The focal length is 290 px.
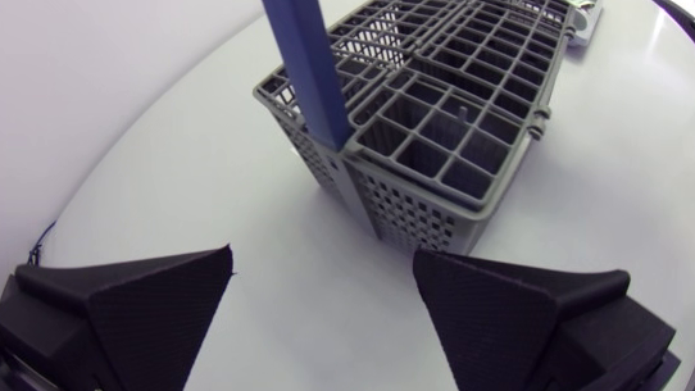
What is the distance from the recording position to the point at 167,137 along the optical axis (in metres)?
0.37

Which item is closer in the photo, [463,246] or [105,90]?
[463,246]

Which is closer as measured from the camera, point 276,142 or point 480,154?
point 480,154

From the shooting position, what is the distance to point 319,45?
3.29 inches

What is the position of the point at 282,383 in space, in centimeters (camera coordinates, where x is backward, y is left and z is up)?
(-18.4, 4.6, -14.5)

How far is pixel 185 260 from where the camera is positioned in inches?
2.77

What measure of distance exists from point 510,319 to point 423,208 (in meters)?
0.07

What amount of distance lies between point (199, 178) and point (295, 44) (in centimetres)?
27.9

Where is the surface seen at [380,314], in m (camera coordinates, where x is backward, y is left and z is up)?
(-0.197, -0.025, -0.086)

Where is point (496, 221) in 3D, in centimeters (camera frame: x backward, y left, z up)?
(-20.7, -11.7, -2.1)

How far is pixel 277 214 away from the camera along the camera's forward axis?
0.26 metres

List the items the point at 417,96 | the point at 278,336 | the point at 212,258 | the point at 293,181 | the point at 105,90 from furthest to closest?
the point at 105,90 → the point at 293,181 → the point at 278,336 → the point at 417,96 → the point at 212,258

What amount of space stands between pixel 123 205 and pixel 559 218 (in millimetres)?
515

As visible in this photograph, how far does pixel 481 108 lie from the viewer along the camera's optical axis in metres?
0.11

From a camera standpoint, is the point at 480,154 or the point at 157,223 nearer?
the point at 480,154

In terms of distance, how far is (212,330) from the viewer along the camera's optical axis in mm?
216

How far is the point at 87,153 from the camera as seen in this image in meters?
0.40

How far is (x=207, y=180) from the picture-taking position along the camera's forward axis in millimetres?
305

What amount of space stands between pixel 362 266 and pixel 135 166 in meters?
0.39

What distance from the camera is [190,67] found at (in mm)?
476

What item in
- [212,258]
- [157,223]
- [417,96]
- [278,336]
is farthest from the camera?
[157,223]

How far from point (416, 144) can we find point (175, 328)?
0.349 ft

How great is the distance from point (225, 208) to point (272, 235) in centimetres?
6.8
